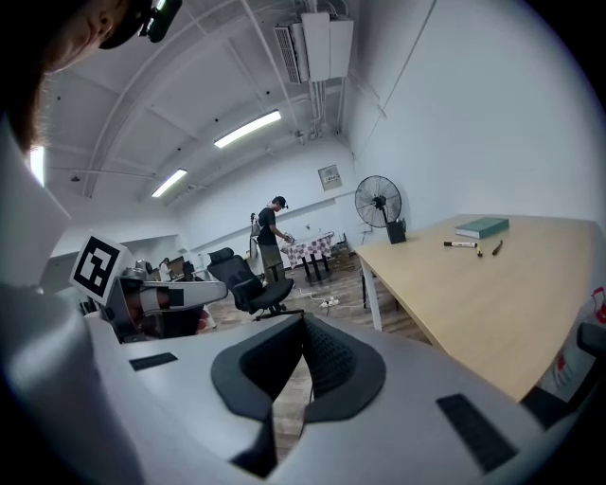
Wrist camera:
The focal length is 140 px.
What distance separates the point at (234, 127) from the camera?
2.05 meters

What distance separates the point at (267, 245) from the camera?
2.31 meters

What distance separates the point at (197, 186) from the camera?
3.10 meters

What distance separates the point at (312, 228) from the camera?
2.81 meters

